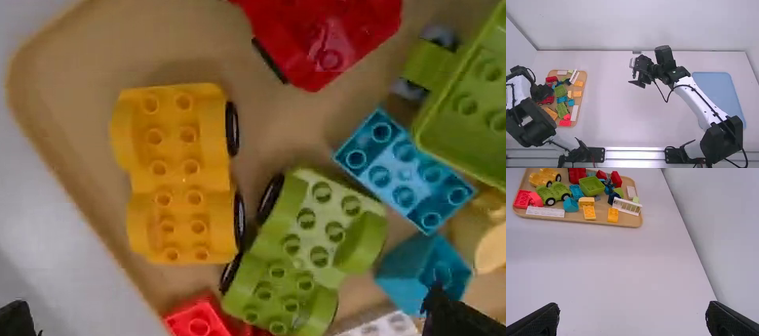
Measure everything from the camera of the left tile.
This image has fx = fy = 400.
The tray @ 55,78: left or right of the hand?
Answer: Going by the photo, left.
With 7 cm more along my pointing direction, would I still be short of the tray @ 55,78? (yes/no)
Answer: Yes
